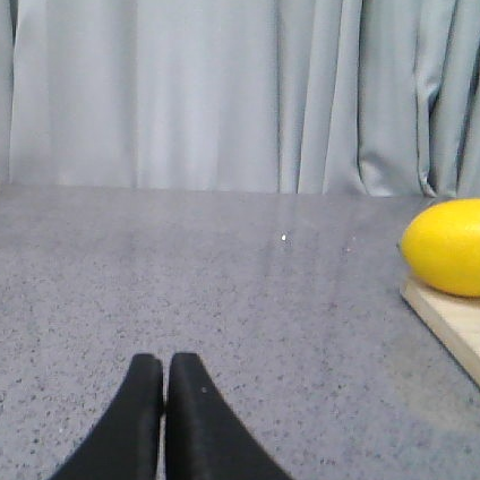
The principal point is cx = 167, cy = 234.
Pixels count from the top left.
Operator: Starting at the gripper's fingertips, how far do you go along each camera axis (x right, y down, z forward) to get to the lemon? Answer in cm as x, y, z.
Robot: [19.5, -2.5, 25.2]
